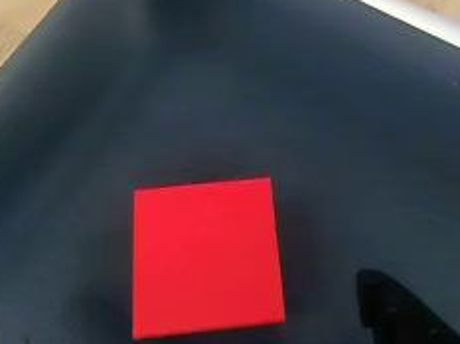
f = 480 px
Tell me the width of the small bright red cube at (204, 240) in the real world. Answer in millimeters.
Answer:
29
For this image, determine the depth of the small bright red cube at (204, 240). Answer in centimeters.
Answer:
10.1
